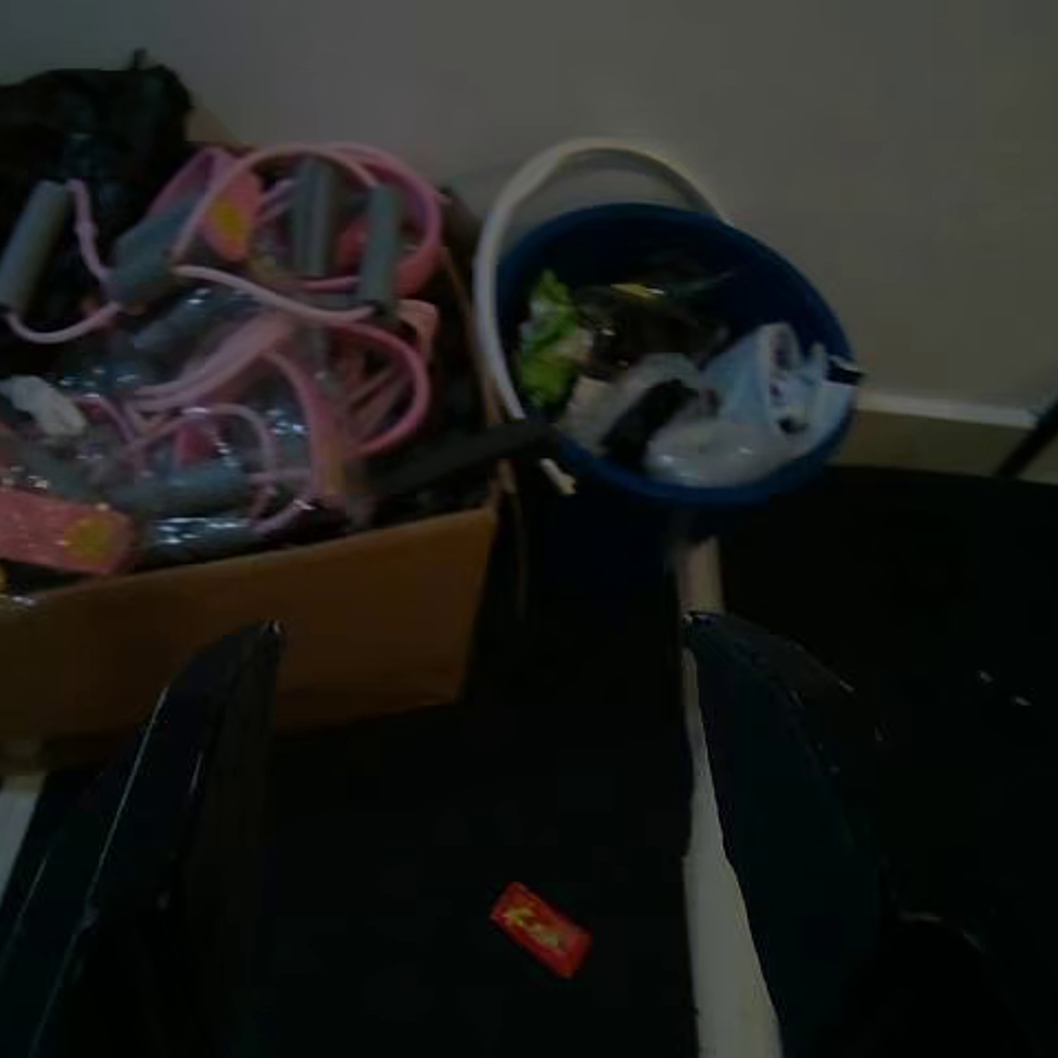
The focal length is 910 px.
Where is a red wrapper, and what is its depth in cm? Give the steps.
Location: (541, 929)
Edges: (499, 900), (583, 961)
Span in the image = sqrt((583 - 499)**2 + (961 - 900)**2) = 104 px
Real span ~ 8.4 cm
Distance from the camera = focal length * real span / span in the image = 910 * 8.4 / 104 = 73.5 cm
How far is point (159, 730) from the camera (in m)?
0.08
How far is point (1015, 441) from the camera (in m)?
1.07
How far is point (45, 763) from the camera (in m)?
0.82
